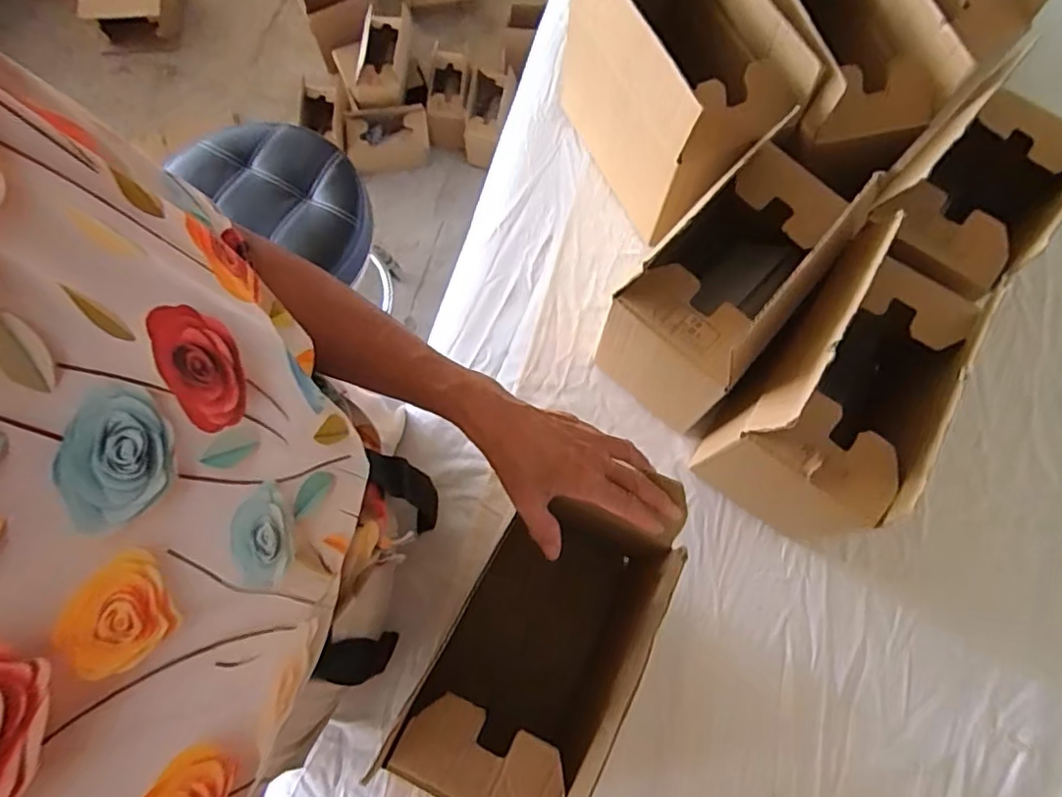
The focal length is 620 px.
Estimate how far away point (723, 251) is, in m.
0.560
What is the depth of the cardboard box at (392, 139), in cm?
142.9
